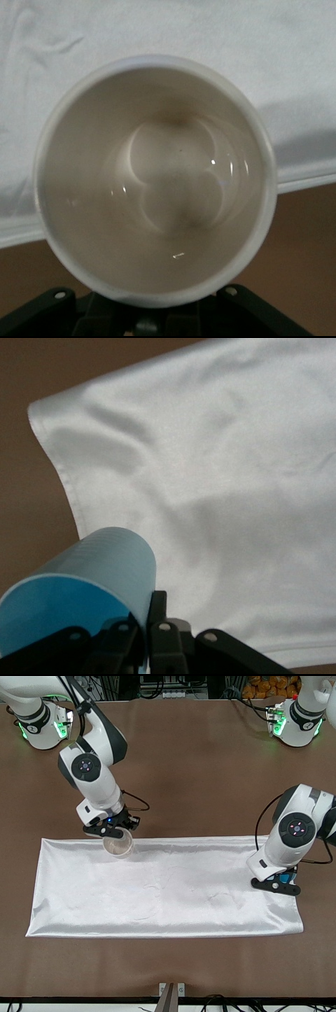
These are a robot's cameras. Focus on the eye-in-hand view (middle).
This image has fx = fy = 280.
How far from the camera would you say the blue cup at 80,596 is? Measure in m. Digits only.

0.181

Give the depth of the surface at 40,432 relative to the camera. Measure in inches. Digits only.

11.4

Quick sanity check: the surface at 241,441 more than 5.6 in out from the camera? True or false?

True.

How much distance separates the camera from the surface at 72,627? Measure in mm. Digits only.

113

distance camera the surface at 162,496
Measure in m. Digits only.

0.298

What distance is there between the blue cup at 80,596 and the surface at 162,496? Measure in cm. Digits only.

14.5

